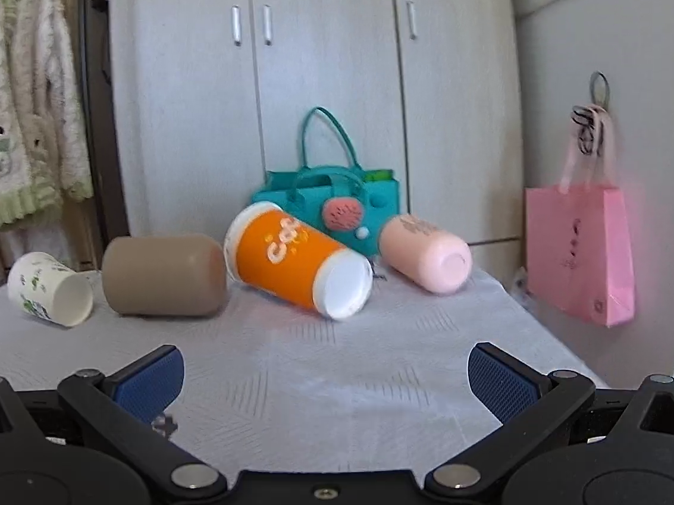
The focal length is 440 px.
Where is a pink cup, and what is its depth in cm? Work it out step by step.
Position in the image: (426, 253)
Edge pixels: (411, 279), (437, 228)
Size in pixels = √((437 - 411)² + (279 - 228)²) = 57 px
Real size ≈ 5.7 cm
Depth = focal length · real size / size in pixels = 440 · 5.7 / 57 = 44.0 cm
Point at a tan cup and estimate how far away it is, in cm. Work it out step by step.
Position in the image: (148, 275)
Edge pixels: (164, 237), (164, 315)
Size in pixels = 315 - 237 = 78 px
Real size ≈ 7.2 cm
Depth = focal length · real size / size in pixels = 440 · 7.2 / 78 = 40.6 cm
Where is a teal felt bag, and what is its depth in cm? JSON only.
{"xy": [360, 200], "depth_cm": 88.3}
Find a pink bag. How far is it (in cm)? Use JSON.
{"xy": [578, 229], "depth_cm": 81.7}
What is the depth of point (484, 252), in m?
1.208
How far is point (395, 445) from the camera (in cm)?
22.2
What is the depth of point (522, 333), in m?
0.334
